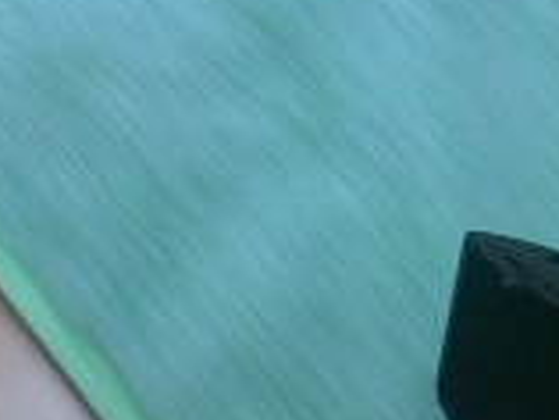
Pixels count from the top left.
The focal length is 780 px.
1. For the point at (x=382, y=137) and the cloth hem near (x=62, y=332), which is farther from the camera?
point at (x=382, y=137)
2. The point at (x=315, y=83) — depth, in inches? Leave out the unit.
6.5
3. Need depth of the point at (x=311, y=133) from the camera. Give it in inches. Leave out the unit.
6.2
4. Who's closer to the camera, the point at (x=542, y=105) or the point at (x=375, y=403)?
point at (x=375, y=403)
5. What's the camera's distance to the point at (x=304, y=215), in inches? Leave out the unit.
5.8
